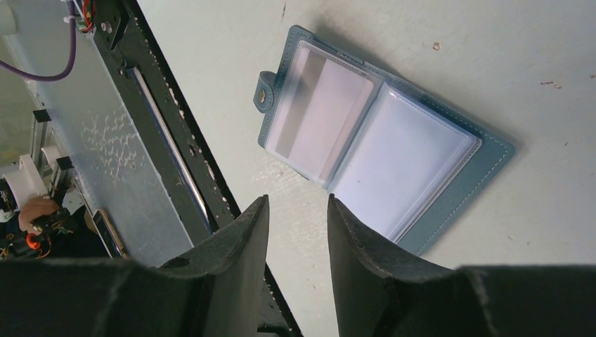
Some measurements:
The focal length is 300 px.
Query: Please tell me the depth of the surface at (x=217, y=13) as seen from the camera.
A. 27cm
B. 53cm
Result: A.
Query: Please tell me the depth of the surface at (x=342, y=133) as seen from the camera.
A. 45cm
B. 21cm
Result: B.
Query: Please tell me the depth of the surface at (x=29, y=246) as seen from the camera.
A. 82cm
B. 26cm
C. 46cm
Result: A.
